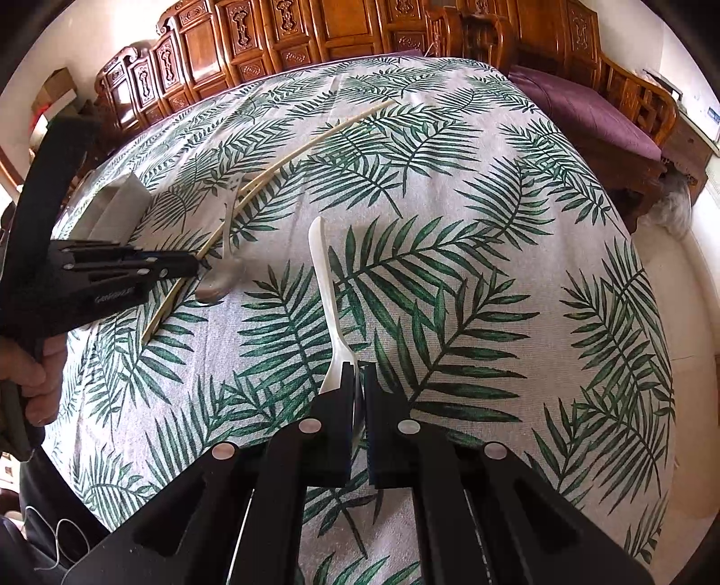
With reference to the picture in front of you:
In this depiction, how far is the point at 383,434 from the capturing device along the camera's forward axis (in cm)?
7.8

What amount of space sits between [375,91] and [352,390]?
15.84 inches

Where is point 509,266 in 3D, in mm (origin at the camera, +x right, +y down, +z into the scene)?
(96, -24, 157)

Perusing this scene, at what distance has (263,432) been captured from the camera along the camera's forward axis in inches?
5.25

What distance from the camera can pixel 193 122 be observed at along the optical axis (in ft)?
1.375

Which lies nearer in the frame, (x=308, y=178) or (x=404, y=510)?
(x=404, y=510)

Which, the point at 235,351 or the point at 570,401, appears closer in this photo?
the point at 570,401

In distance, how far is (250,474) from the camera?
6.4 centimetres

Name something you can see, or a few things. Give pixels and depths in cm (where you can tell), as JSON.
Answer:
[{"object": "white plastic spoon", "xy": [324, 288], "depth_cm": 16.3}, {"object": "purple-cushioned bench", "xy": [585, 112]}, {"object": "box", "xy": [121, 202]}]

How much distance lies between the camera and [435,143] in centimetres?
22.7

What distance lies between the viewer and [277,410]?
0.454 ft

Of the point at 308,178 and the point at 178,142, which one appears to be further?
the point at 178,142

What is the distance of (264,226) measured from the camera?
0.205m

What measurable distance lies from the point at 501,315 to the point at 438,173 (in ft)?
0.429

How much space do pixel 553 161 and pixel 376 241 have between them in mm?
213

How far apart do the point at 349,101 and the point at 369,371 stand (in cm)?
35.7

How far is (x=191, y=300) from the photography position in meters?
0.184

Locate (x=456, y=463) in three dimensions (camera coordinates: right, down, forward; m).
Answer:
(0.026, 0.042, 0.062)
